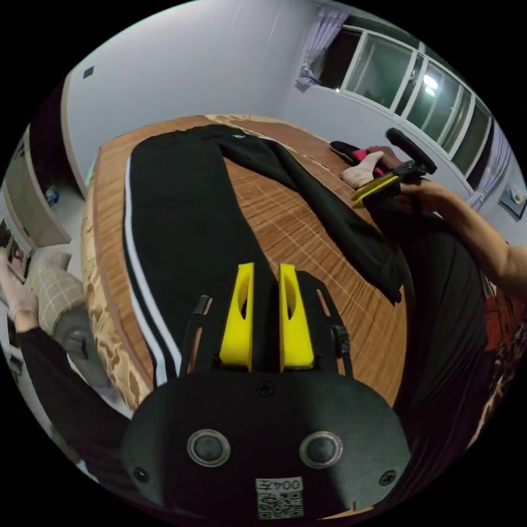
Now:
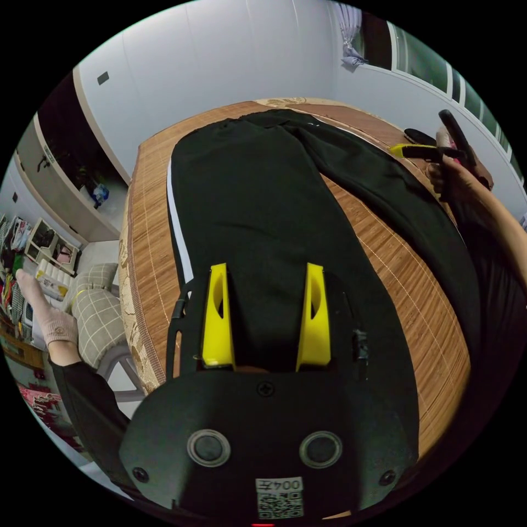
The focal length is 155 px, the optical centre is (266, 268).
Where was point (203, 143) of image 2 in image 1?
[155, 150]
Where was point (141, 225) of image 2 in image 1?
[104, 205]
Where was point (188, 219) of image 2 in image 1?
[140, 198]
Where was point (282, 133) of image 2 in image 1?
[213, 145]
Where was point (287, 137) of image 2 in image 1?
[216, 148]
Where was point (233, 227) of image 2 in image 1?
[168, 201]
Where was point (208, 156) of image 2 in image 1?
[158, 159]
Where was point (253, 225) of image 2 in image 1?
[181, 199]
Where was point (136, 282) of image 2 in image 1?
[99, 238]
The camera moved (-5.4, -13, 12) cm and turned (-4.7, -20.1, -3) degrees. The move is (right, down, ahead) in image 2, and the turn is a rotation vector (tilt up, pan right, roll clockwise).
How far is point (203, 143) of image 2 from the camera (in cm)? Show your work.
Match in image 1: (155, 150)
Lens distortion: too large to triangulate
Depth ≈ 36.3 cm
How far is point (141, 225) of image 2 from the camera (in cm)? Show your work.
Match in image 1: (104, 205)
Lens distortion: too large to triangulate
Depth ≈ 26.3 cm
